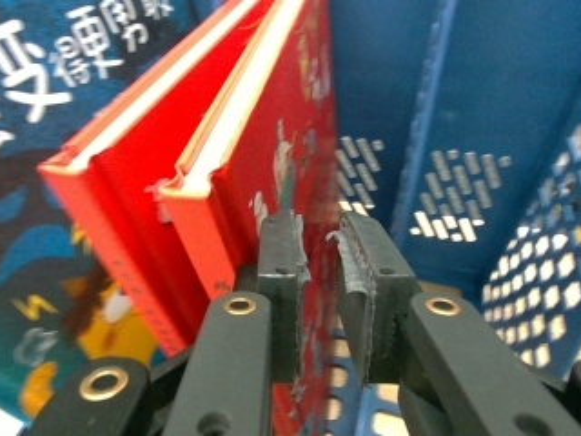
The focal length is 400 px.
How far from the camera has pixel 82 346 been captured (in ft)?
0.607

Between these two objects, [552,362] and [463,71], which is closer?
[552,362]

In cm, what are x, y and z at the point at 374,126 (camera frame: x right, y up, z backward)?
(5.6, 6.1, -26.3)

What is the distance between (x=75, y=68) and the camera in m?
0.169

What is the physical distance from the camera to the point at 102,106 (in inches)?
7.22

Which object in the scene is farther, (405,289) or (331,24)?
(331,24)

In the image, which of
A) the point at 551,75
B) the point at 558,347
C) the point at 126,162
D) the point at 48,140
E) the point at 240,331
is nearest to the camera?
the point at 240,331

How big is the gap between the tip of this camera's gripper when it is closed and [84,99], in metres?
0.131

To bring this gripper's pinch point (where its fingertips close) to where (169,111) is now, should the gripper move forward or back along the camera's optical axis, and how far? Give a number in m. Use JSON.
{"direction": "back", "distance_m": 0.018}

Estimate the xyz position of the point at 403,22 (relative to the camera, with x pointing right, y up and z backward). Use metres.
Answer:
(0.061, 0.105, -0.213)

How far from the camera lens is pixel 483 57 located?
0.708 ft

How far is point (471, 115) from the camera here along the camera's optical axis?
0.241 m

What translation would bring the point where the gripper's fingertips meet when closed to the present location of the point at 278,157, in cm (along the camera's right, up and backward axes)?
(-1.0, 2.4, -0.4)

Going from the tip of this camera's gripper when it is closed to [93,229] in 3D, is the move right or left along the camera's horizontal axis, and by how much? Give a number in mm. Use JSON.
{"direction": "left", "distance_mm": 53}

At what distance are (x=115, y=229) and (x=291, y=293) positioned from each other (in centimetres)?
4.6

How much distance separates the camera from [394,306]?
0.248 feet

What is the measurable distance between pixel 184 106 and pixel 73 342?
142mm

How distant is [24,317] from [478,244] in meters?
0.301

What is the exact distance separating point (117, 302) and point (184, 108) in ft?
0.474

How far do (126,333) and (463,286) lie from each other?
27.1 cm

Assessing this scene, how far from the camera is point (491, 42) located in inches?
8.25

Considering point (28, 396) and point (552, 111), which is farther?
point (552, 111)

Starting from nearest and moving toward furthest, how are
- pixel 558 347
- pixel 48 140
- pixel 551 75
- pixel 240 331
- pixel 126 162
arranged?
pixel 240 331, pixel 126 162, pixel 48 140, pixel 558 347, pixel 551 75

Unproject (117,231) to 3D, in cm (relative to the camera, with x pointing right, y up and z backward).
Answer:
(-4.1, -0.3, -9.2)

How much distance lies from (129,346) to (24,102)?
0.133 meters

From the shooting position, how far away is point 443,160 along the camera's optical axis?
0.882ft

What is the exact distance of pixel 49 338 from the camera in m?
0.169
